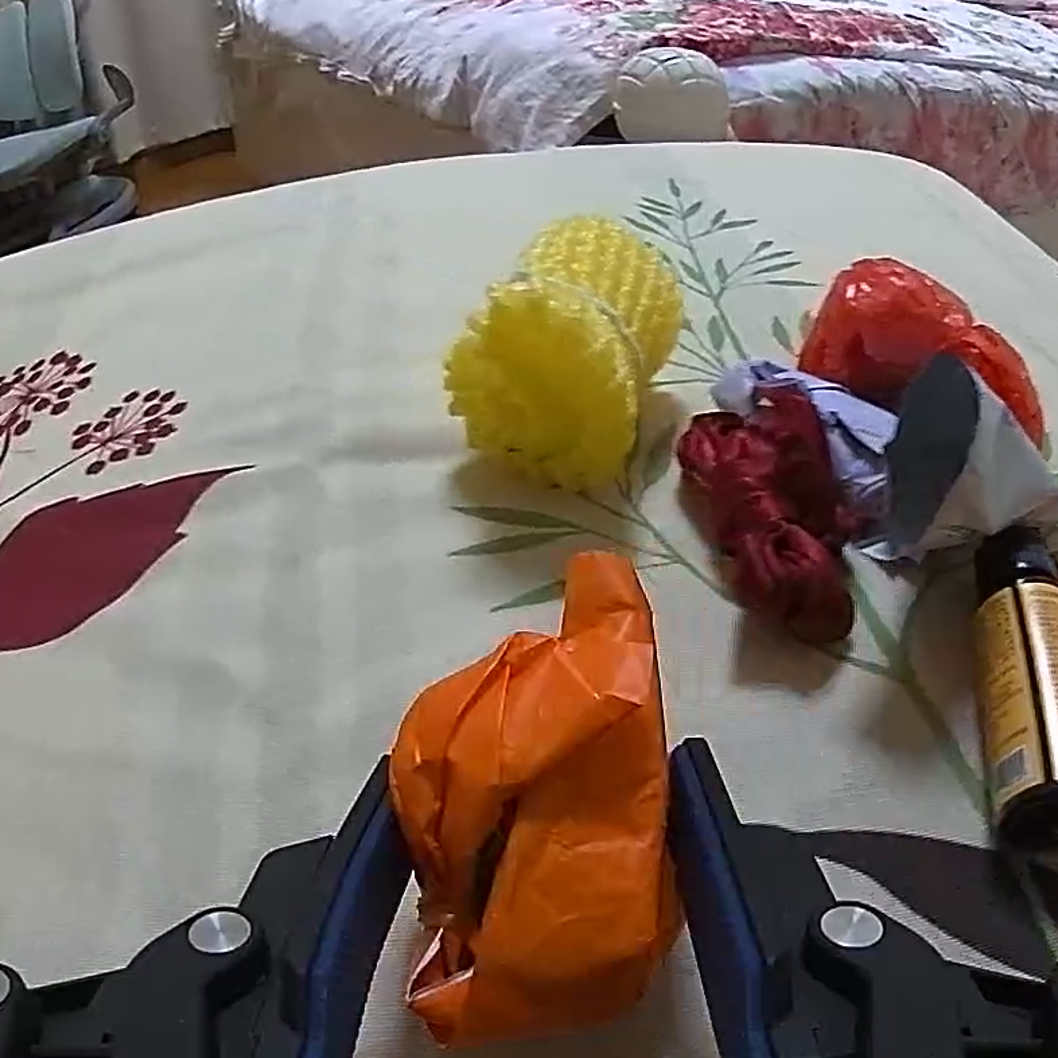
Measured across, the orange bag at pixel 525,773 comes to 3 centimetres.
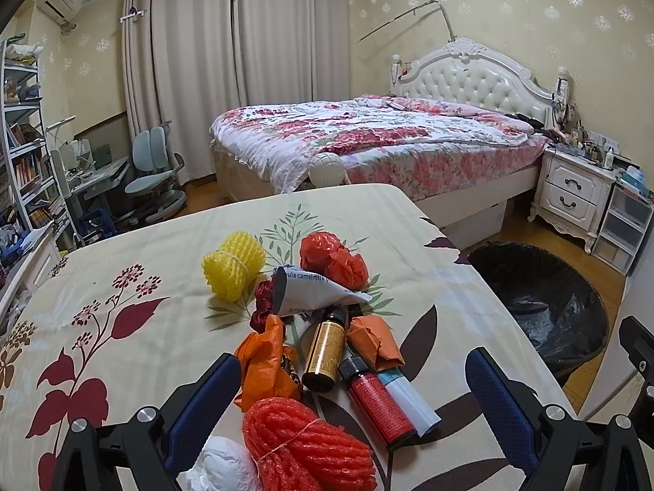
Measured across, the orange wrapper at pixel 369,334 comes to 3 centimetres.
